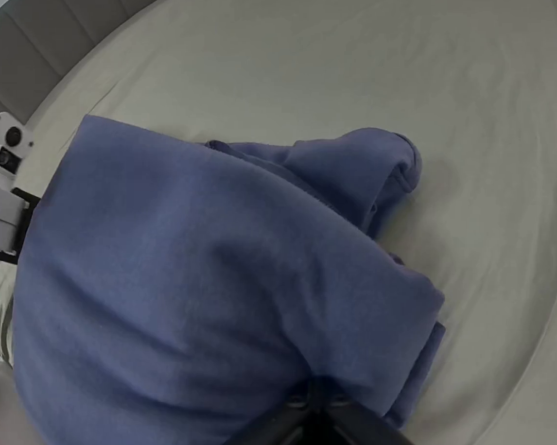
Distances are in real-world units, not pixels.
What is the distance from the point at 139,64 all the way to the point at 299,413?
40.9 centimetres

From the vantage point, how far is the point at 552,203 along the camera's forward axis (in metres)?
0.12

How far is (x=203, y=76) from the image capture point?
223 millimetres

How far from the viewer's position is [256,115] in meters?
0.18

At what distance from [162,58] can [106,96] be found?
84mm

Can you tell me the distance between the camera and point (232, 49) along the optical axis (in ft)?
0.78

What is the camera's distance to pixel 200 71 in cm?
23.0

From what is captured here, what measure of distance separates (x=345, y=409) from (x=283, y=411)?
21 mm

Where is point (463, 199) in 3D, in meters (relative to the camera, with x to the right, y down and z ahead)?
(0.108, -0.017, 0.139)

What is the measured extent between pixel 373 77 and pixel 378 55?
3.0 cm

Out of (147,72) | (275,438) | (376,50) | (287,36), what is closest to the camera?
(275,438)

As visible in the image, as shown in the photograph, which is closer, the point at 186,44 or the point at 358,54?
the point at 358,54

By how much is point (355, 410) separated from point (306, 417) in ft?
0.05

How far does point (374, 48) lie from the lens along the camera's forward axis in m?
0.19

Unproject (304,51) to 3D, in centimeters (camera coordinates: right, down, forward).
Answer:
(1.7, -14.1, 20.2)

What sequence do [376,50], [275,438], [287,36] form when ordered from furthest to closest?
[287,36] → [376,50] → [275,438]

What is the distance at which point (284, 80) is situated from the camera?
0.19 metres

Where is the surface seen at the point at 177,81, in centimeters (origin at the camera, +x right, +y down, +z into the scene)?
(-9.7, -13.5, 23.4)

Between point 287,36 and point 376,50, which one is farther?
point 287,36

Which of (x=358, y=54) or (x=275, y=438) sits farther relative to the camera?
(x=358, y=54)

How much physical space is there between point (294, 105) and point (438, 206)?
4.33 inches

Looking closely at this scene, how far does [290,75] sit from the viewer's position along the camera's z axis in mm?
189

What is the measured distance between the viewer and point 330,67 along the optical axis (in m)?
0.18
